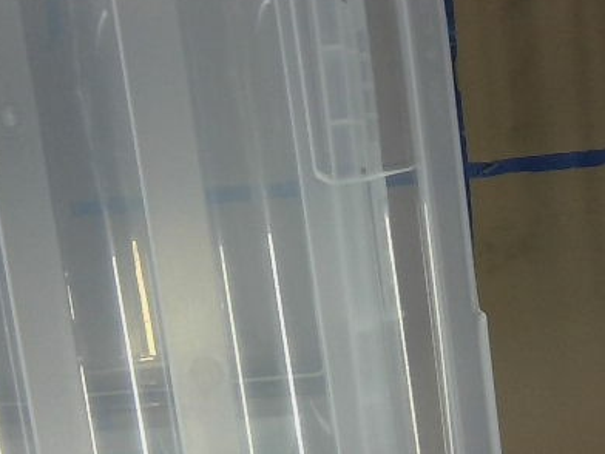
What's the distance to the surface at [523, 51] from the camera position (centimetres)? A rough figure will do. 42cm
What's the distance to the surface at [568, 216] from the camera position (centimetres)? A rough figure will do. 42cm
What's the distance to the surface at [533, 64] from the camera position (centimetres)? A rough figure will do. 42cm
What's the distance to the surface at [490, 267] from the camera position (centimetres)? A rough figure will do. 43cm
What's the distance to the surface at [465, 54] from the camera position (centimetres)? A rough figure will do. 42cm
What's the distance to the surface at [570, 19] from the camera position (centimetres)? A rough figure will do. 41cm
